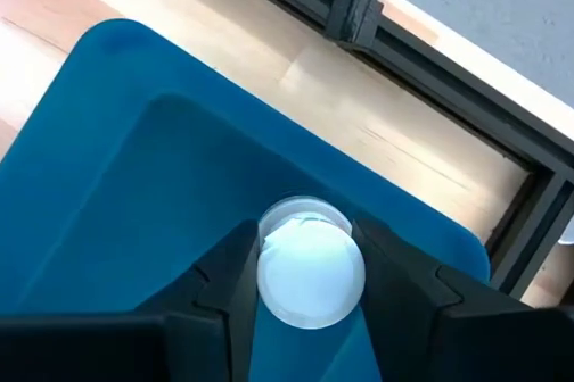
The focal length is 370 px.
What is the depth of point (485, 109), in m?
0.194
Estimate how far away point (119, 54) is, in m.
0.167
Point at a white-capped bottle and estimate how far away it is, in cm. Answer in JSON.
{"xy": [308, 271], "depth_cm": 9.1}
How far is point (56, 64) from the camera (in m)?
0.208
